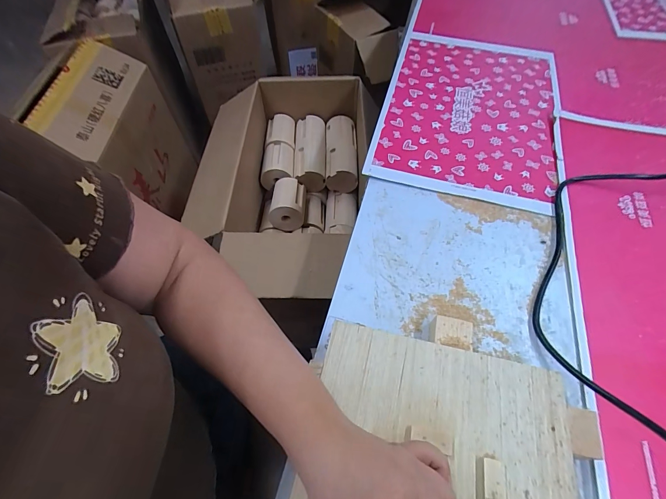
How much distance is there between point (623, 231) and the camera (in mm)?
428

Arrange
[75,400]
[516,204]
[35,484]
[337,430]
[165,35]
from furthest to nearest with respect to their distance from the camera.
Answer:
[165,35]
[516,204]
[337,430]
[75,400]
[35,484]

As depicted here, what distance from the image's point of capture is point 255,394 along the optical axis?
0.241m

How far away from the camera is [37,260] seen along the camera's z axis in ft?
0.526

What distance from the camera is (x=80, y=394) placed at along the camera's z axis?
0.165 meters

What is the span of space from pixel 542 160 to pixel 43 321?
22.96 inches

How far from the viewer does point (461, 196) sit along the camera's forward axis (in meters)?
0.451

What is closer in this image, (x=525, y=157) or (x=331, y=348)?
(x=331, y=348)

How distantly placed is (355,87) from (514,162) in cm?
47.5

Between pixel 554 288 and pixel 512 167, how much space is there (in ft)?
0.637

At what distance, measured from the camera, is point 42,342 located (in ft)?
0.503

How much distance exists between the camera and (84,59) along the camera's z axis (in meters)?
0.756

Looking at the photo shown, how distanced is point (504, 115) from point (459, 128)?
0.322 feet

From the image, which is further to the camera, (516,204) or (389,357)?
(516,204)

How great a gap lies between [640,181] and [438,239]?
30.7 cm

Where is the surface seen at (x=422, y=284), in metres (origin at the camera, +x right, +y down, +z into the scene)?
(0.102, 0.040, 0.379)

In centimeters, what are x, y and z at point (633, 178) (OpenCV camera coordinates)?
(41.5, -9.8, 45.9)

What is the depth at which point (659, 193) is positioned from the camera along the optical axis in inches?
17.80

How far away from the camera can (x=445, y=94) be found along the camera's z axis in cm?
58.0

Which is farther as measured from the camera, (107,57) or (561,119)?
(107,57)

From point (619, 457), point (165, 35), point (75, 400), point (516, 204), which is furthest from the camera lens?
point (165, 35)

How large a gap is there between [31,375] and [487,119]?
61.6cm

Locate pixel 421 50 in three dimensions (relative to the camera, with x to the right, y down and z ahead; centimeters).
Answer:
(17.6, -39.6, 66.1)
